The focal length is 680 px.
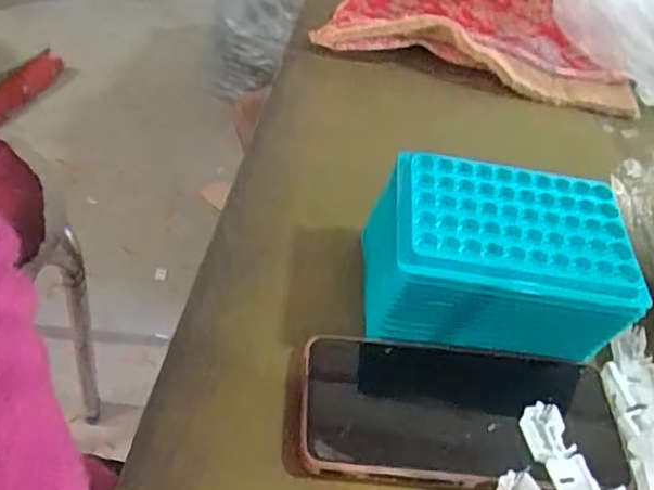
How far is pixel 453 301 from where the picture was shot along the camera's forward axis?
1.157 ft

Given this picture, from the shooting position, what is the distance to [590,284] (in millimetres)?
346

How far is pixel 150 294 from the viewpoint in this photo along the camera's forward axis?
126.1 centimetres

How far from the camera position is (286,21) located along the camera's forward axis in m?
1.552

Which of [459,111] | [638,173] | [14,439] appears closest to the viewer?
[14,439]

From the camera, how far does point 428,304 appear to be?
354 millimetres

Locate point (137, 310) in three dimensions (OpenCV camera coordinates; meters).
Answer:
(-0.346, 0.120, 1.224)

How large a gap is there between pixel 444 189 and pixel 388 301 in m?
0.072

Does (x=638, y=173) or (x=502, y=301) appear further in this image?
(x=638, y=173)

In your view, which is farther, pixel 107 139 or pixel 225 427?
pixel 107 139

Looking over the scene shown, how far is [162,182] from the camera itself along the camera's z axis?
1.425m

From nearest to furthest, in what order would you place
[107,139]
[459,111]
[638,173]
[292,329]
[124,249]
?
[292,329]
[638,173]
[459,111]
[124,249]
[107,139]

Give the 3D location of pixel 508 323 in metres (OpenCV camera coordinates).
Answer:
(0.096, 0.042, 0.362)

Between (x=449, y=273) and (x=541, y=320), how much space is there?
6.0 cm

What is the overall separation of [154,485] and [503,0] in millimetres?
593

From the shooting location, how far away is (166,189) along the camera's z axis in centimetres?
141.9

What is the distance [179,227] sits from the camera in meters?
1.365

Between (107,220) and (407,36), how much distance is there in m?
0.984

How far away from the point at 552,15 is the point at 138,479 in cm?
59.9

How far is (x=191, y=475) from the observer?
31.9cm

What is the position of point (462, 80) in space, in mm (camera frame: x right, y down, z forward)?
(121, -146, 607)

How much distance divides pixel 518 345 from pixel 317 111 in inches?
11.02

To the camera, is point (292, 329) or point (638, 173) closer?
point (292, 329)
